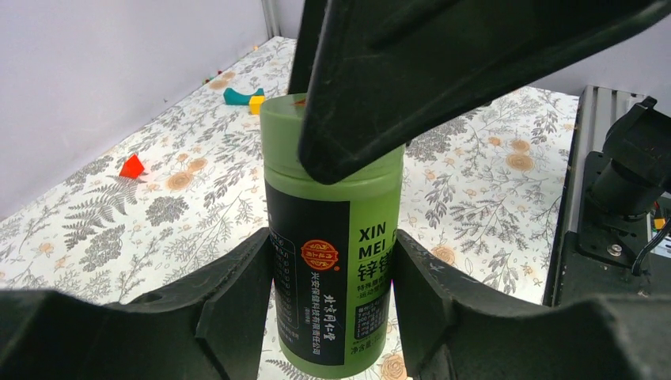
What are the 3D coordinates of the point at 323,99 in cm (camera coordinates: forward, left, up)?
(7.6, 0.3, 2.1)

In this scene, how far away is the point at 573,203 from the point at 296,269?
1.555 ft

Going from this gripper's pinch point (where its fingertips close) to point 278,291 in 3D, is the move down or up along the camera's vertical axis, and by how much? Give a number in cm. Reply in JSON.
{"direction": "down", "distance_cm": 1.9}

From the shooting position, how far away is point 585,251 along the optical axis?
1.313 ft

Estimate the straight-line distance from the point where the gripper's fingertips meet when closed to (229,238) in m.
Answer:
0.340

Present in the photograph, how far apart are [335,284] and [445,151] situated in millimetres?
476

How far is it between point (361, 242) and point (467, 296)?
0.137 ft

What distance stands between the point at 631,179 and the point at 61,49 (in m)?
0.803

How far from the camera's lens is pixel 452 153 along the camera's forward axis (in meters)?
0.543

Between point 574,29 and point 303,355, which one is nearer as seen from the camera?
point 574,29

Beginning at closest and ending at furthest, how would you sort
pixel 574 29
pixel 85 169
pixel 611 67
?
pixel 574 29 < pixel 85 169 < pixel 611 67

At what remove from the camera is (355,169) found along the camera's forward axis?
85 millimetres

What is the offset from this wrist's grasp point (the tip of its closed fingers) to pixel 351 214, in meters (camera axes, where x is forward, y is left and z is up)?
(-0.043, -0.007, 0.012)

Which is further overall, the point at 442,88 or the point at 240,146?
the point at 240,146

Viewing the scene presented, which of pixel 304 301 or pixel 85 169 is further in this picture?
pixel 85 169

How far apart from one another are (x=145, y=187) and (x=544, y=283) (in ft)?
1.875

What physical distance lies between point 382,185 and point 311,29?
0.289 ft

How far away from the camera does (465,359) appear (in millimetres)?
64

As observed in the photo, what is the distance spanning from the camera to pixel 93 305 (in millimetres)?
43

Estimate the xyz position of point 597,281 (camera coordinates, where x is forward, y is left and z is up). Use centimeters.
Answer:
(38.1, -29.4, -9.9)

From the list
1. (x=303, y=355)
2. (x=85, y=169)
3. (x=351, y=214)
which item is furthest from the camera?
(x=85, y=169)

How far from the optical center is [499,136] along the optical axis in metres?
0.566

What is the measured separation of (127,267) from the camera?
0.434m

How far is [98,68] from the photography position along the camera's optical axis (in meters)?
0.569

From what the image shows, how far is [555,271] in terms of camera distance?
399 mm

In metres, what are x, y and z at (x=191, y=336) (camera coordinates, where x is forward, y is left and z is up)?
(0.063, 0.027, -0.027)

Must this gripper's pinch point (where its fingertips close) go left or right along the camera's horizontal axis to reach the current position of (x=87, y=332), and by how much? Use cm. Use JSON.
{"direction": "left", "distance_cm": 2.9}
